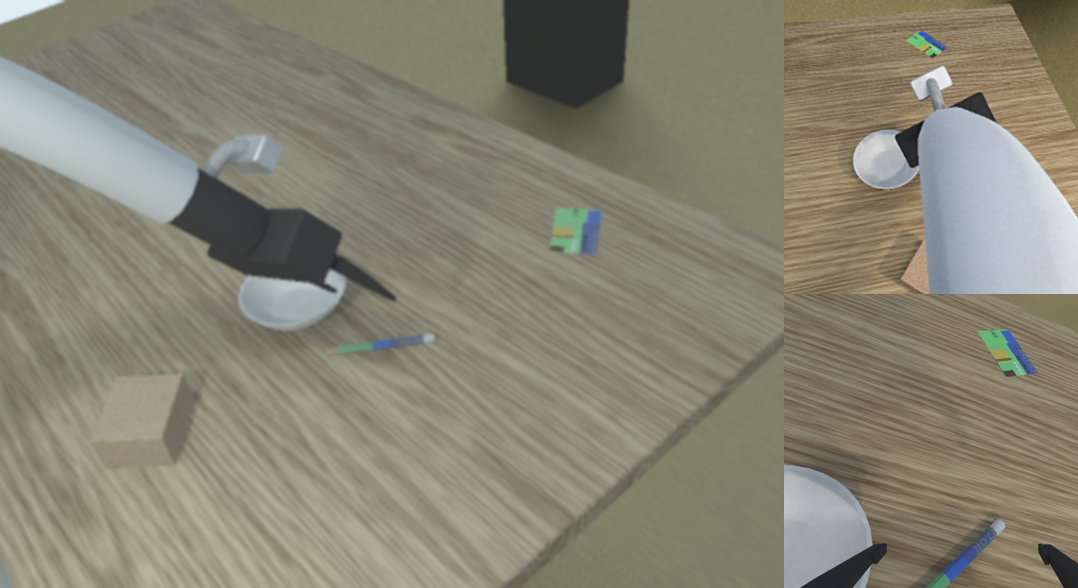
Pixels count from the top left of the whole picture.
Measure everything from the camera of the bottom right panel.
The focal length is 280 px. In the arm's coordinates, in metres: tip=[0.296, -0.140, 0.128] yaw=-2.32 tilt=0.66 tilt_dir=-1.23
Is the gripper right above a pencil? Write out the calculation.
Pencil: at (967, 555)
Spot straight below the gripper: (936, 566)
Offset right in the image ≈ 0.022 m
Offset up in the image ≈ 0.008 m
Image right, in the arm's axes = (cos(yaw), sin(yaw)) = (cos(-2.32), sin(-2.32)) = (-0.681, -0.732)
Image up, in the arm's axes = (-sin(yaw), cos(yaw)) = (0.732, -0.681)
Move = offset right * image right + offset up * image up = 0.022 * (-0.681, -0.732) + 0.008 * (0.732, -0.681) = (-0.009, -0.022) m
Target = tip + move = (0.296, -0.140) + (-0.009, -0.022) = (0.287, -0.162) m
Length of the move = sqrt((-0.009)^2 + (-0.022)^2) = 0.024 m
Lined up (within 0.02 m)? 0.024 >= 0.02, so no
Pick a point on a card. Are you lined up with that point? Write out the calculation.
Card: at (1007, 353)
Spot straight below the gripper: (936, 566)
Offset right in the image ≈ 0.079 m
Offset up in the image ≈ 0.273 m
Image right, in the arm's axes = (cos(yaw), sin(yaw)) = (cos(-2.32), sin(-2.32)) = (-0.681, -0.732)
Image up, in the arm's axes = (-sin(yaw), cos(yaw)) = (0.732, -0.681)
Move = offset right * image right + offset up * image up = 0.079 * (-0.681, -0.732) + 0.273 * (0.732, -0.681) = (0.146, -0.244) m
Target = tip + move = (0.296, -0.140) + (0.146, -0.244) = (0.442, -0.384) m
Length of the move = sqrt(0.146^2 + (-0.244)^2) = 0.284 m
Lined up (within 0.02 m)? 0.284 >= 0.02, so no
